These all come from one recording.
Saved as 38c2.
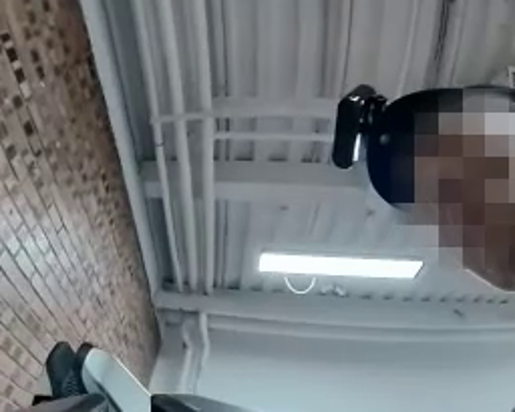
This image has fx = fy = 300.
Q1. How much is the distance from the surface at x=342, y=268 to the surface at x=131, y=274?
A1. 136 centimetres

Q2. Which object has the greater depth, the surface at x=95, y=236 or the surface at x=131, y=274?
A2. the surface at x=131, y=274

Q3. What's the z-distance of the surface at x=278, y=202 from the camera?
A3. 199 centimetres

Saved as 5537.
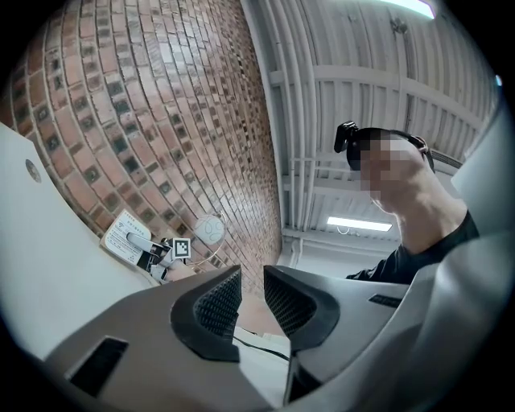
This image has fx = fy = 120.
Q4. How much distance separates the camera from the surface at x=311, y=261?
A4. 238 centimetres

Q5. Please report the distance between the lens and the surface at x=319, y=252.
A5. 246 centimetres

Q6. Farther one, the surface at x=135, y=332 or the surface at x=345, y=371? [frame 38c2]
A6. the surface at x=345, y=371

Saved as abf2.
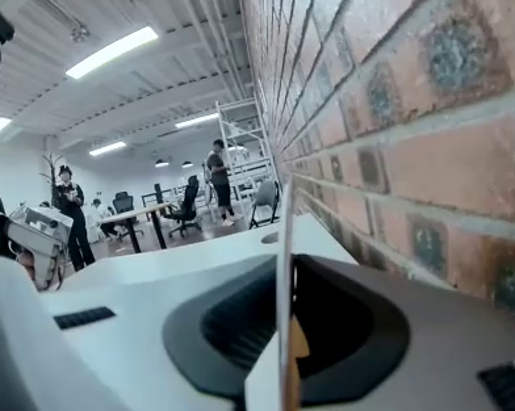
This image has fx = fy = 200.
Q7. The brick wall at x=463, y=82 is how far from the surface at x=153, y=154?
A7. 499 centimetres

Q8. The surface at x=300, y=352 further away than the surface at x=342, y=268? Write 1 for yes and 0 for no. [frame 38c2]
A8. 1

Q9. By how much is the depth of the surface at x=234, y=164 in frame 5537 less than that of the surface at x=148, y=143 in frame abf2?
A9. 336 centimetres

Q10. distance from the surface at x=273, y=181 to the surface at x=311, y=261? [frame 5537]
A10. 201 centimetres

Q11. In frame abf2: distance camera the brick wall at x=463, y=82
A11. 5 centimetres

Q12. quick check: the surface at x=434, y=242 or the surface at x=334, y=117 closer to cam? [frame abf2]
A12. the surface at x=434, y=242

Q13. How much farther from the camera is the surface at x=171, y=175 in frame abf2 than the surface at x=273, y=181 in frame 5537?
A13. 282 centimetres

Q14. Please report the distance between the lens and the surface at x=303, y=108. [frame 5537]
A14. 104 centimetres

